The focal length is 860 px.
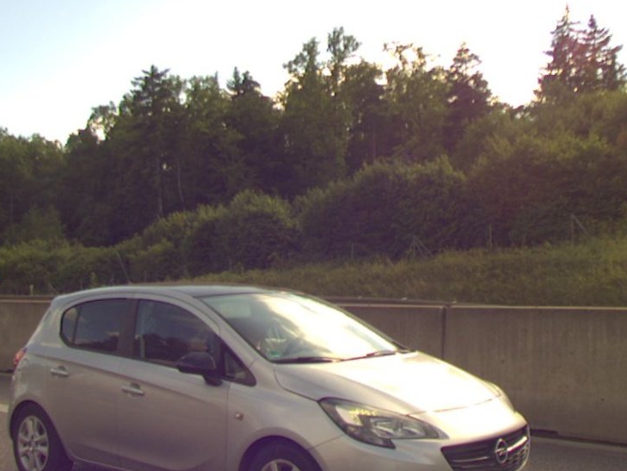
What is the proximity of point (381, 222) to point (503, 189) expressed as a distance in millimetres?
6498

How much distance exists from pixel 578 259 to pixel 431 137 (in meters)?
47.0

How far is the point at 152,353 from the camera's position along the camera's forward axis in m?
5.77

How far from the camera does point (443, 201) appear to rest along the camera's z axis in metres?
42.4

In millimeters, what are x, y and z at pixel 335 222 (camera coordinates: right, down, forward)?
(1145, -645, 46723)

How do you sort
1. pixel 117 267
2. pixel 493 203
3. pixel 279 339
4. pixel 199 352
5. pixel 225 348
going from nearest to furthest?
pixel 225 348, pixel 199 352, pixel 279 339, pixel 493 203, pixel 117 267

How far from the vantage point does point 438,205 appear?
42.5m

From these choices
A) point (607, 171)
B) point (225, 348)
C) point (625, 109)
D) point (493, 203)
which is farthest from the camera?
point (625, 109)

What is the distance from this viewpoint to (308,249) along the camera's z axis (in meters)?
47.4

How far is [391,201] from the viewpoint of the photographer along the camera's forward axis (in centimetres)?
4396

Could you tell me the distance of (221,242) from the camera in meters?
52.5

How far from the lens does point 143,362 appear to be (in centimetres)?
552

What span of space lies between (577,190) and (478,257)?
24.1 feet

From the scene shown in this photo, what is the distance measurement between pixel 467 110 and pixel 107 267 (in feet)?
102

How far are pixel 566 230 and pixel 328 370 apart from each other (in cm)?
3628

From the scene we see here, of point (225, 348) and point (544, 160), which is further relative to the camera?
point (544, 160)

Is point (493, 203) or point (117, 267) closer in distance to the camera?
point (493, 203)

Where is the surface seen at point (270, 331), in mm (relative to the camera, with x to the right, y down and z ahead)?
(-331, 714, 6483)

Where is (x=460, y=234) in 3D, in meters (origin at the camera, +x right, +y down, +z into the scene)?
(7.29, 0.00, 42.91)

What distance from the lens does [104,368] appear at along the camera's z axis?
557cm

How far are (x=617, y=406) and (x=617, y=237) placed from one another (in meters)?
30.1

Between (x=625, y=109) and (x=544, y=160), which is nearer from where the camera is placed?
(x=544, y=160)

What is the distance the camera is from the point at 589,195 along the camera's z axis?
39009 millimetres
